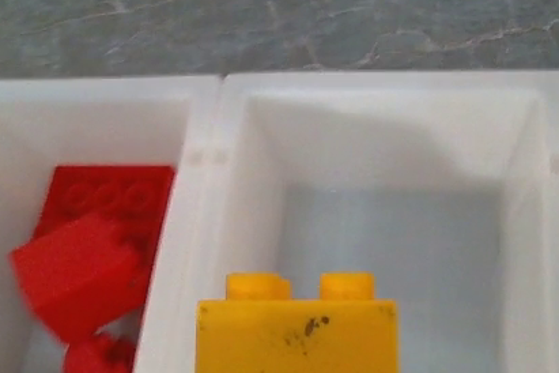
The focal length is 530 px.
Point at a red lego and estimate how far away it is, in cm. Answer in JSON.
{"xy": [82, 277], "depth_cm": 20.0}
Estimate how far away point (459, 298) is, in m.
0.23
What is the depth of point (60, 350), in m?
0.26
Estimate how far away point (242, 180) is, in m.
0.20
